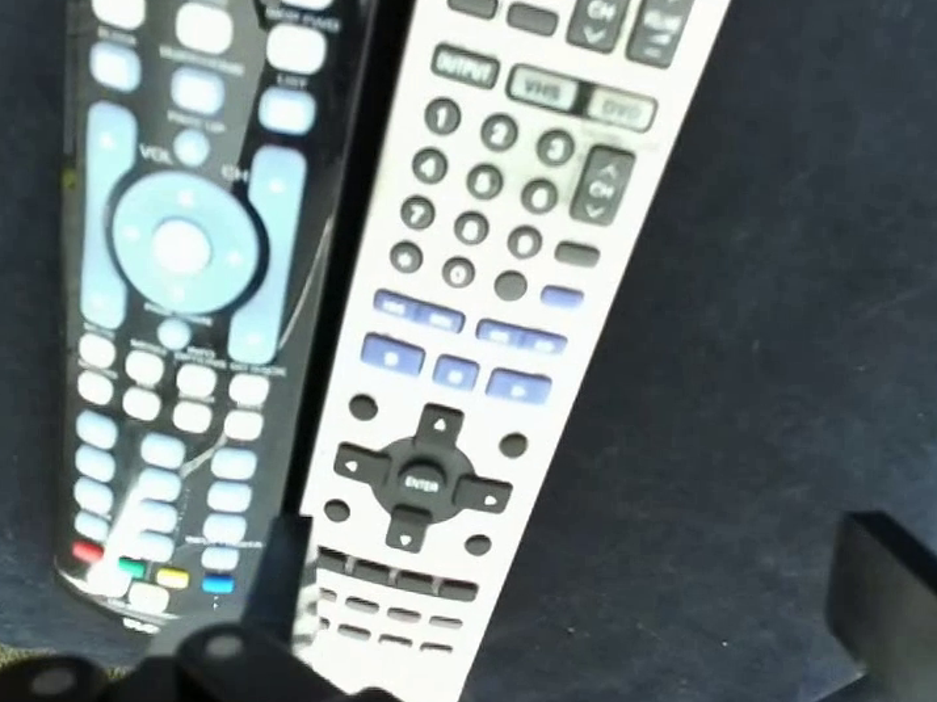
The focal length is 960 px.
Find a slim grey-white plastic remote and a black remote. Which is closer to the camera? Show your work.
Slim grey-white plastic remote: pixel (487, 298), depth: about 18.8 cm
Black remote: pixel (183, 247), depth: about 16.7 cm
Depths: 16.7 < 18.8
Answer: black remote
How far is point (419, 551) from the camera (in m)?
0.22
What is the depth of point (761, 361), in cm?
21.8
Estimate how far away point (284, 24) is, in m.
0.15
